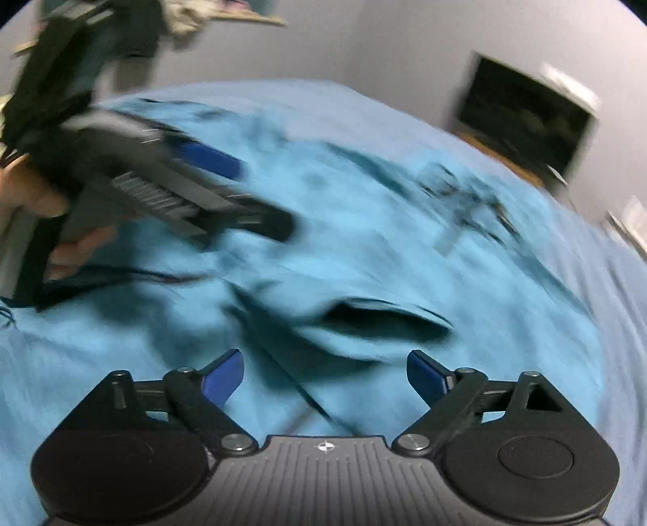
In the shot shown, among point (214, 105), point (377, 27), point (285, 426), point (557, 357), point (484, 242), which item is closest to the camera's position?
point (285, 426)

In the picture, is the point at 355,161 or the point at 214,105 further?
the point at 214,105

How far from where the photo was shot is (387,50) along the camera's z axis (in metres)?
1.833

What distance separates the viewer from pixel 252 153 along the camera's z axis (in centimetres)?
43.7

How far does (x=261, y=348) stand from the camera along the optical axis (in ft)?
0.833

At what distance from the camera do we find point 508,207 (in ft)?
1.625

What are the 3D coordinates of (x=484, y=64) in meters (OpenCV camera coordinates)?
(0.988, -1.329, 1.278)

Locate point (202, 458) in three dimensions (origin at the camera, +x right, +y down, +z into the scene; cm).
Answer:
(-2.5, 3.6, 4.9)

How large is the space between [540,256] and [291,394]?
0.524 m

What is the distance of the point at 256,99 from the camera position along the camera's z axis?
2.413 ft

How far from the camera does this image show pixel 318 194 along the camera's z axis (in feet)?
1.475

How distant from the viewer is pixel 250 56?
67.43 inches

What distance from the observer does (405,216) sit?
1.515 ft

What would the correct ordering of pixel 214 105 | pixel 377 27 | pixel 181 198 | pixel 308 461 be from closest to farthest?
pixel 308 461
pixel 181 198
pixel 214 105
pixel 377 27

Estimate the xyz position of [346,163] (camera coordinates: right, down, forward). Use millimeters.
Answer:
(41, -213, 515)

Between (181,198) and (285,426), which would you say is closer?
(181,198)

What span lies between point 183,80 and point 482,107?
6.550 feet

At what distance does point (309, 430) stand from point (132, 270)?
0.219m

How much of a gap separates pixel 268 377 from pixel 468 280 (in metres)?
0.305

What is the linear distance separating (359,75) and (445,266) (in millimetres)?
2452

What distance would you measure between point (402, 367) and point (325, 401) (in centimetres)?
8.6

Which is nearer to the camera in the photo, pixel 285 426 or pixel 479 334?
pixel 285 426

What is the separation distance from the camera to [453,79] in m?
1.616
